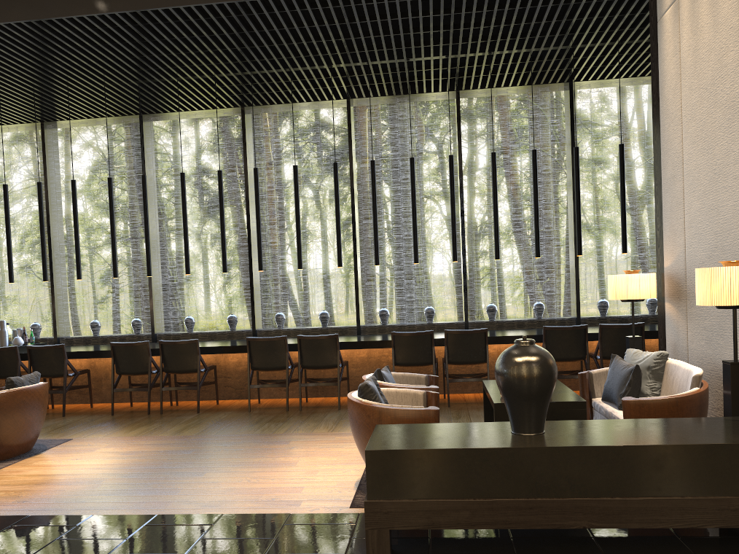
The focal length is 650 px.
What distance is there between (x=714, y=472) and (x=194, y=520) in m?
2.71

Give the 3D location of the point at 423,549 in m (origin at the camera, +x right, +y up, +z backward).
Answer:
(0.26, -1.32, -3.07)

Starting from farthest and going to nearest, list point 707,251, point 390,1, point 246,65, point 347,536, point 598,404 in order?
point 246,65 → point 390,1 → point 598,404 → point 707,251 → point 347,536

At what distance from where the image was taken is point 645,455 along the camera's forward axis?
2.88m

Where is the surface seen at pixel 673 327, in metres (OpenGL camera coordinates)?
(2.46, -0.41, -5.21)

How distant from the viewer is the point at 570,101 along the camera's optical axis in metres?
8.76

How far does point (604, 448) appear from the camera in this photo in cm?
290

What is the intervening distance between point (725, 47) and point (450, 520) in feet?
11.4

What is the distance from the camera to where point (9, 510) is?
3.96 meters

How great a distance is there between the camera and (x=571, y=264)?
29.4ft

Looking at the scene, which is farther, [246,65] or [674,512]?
[246,65]

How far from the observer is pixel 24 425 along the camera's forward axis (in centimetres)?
533

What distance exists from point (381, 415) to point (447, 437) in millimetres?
730

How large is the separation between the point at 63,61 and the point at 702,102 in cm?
636

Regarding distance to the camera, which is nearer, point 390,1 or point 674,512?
point 674,512

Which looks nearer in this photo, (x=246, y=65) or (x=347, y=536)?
(x=347, y=536)

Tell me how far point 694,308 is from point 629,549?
2422mm

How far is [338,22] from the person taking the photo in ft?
21.5

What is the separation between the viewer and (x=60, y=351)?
7373 millimetres

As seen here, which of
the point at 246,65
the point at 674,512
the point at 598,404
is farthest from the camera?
the point at 246,65

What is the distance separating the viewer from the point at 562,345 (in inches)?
268

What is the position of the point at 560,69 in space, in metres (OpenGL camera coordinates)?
(2.44, 2.64, -8.42)

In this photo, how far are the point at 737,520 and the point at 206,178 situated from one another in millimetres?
8015
